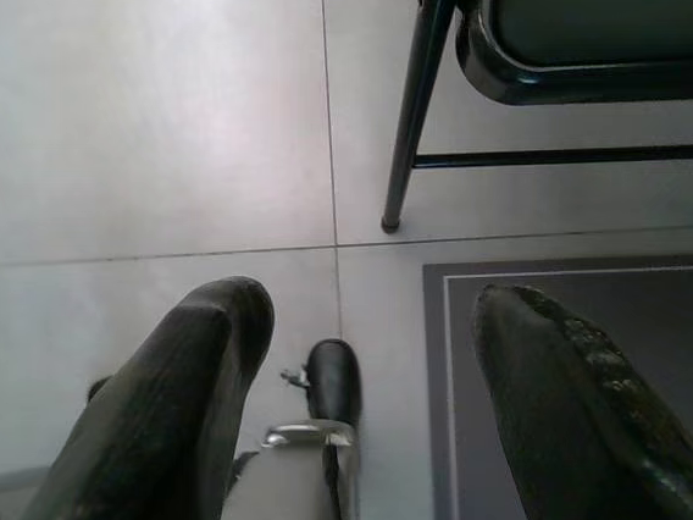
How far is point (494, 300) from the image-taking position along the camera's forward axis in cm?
9.5

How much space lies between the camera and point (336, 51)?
2.125 feet

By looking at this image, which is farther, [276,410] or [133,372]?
[276,410]

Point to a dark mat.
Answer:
(466, 382)

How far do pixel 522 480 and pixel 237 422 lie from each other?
0.049 m

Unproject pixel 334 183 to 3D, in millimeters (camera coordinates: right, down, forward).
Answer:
(-16, -99, 646)

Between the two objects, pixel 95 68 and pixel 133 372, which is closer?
pixel 133 372

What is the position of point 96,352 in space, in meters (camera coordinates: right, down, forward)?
(-0.336, 0.124, 0.650)

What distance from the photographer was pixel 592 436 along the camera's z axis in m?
0.061

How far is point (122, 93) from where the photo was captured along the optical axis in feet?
2.144

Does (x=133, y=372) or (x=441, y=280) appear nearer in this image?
(x=133, y=372)

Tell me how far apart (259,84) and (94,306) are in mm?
369

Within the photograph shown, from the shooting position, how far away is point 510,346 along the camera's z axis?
86mm

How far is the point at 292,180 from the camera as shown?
2.128ft

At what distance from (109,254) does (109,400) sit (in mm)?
659

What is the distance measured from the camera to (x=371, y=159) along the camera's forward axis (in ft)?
2.116

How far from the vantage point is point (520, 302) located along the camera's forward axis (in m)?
0.087

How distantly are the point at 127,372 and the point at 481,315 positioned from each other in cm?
6.8
